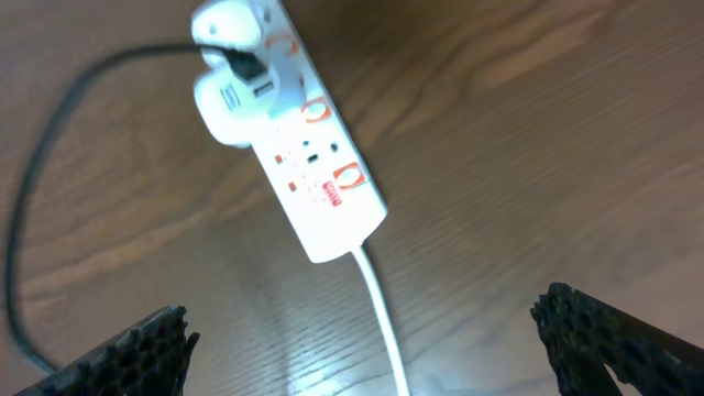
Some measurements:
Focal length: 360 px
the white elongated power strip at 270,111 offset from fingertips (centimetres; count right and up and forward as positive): [-5.1, +2.6, +15.7]
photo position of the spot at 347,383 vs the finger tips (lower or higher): lower
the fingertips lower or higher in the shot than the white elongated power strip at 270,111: lower
